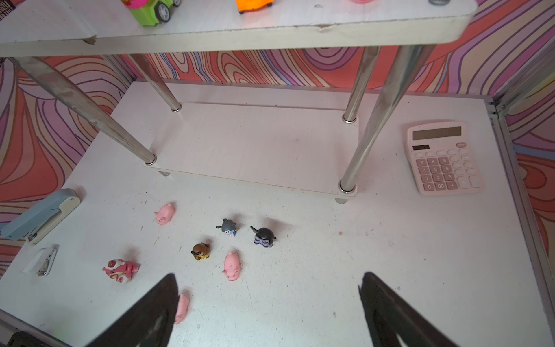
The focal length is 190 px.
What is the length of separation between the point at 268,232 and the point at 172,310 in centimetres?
30.4

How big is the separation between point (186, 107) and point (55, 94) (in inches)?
10.89

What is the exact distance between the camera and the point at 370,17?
13.2 cm

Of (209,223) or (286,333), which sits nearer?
(286,333)

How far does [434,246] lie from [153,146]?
665 mm

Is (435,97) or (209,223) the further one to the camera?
(435,97)

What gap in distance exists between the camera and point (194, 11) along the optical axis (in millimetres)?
186

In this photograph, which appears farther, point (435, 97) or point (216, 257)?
point (435, 97)

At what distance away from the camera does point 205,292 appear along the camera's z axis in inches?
15.81

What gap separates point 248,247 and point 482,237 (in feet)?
1.502

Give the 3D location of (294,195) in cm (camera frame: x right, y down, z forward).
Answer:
(6.4, 5.0, 46.3)

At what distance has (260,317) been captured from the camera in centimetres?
36.8

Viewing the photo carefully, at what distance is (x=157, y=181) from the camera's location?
0.539 meters

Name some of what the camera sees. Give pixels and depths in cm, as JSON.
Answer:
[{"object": "grey stapler", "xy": [39, 214], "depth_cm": 49.0}, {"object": "pink bear", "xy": [120, 269], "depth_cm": 40.5}, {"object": "pink-keyed calculator", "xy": [444, 158], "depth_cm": 42.3}, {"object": "brown figurine", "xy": [200, 251], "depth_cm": 40.2}]

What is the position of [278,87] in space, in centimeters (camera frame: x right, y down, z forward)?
(3.5, -26.4, 64.6)

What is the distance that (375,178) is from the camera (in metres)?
0.450

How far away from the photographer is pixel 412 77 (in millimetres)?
168

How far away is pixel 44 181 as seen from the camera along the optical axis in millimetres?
586
